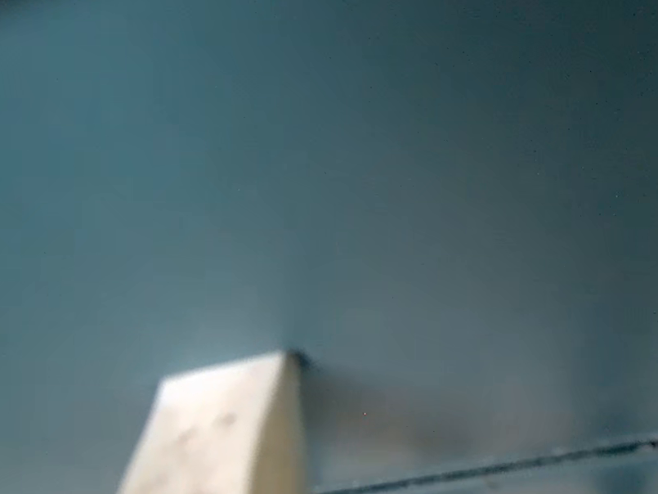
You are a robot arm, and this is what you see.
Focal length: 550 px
Prompt: Can you tell me which is farther away, pixel <608, 468> or pixel <244, 79>?
Response: Pixel <608, 468>

Prompt: Can you tell me which is farther away, pixel <647, 471> or pixel <583, 185>?
Response: Pixel <647, 471>

Prompt: How far into the scene is pixel <306, 209>, counting from the camera, in centimetres?
Response: 4.3 centimetres

Prompt: What's the distance to pixel <182, 186> from the camera position, in centimetres?
Response: 4.2 centimetres

Prompt: How far away from the viewer does pixel <306, 231> sit, in centimetres?
Response: 4.4 centimetres

Prompt: I'm wondering how far pixel <306, 209> is from pixel <608, 468>. Measure in centimetres.
Response: 5.6 centimetres

